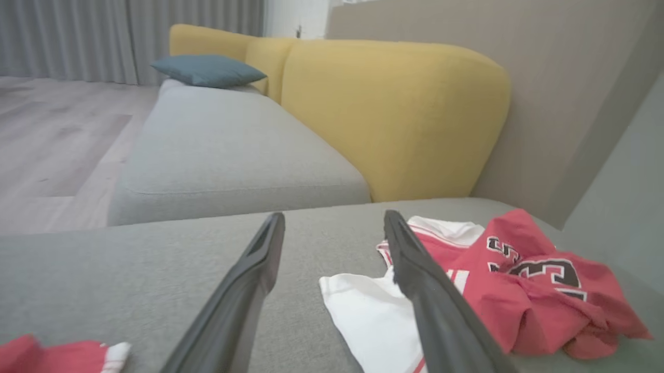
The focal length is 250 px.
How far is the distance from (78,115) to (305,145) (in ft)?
6.296

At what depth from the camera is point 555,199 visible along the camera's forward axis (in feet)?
2.042

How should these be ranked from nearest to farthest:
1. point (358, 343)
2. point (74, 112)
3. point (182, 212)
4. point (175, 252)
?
point (358, 343), point (175, 252), point (182, 212), point (74, 112)

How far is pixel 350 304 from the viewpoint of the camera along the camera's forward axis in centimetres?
23.0

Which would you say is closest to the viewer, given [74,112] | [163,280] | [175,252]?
[163,280]

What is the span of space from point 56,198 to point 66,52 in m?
2.737

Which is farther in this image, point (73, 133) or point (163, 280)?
point (73, 133)

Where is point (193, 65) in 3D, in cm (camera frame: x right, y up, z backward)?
(-75.1, 71.8, -134.0)

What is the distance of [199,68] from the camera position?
4.361 ft

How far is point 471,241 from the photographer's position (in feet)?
1.225

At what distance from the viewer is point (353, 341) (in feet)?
0.646

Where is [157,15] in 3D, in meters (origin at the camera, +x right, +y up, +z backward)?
(-1.885, 1.977, -2.611)

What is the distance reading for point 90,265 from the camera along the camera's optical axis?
236mm

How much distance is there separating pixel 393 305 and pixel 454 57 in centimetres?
54.8

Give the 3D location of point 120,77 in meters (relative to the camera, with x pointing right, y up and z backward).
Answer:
(-2.339, 1.333, -2.690)

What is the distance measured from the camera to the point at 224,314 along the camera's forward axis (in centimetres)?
6.2

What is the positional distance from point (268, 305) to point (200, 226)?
0.519ft

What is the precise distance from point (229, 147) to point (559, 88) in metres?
0.791

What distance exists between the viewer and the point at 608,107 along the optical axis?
511mm

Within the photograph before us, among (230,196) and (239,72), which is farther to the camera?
(239,72)

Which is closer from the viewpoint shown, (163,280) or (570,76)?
(163,280)

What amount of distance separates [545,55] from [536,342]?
2.318 feet

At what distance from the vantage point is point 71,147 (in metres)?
1.215
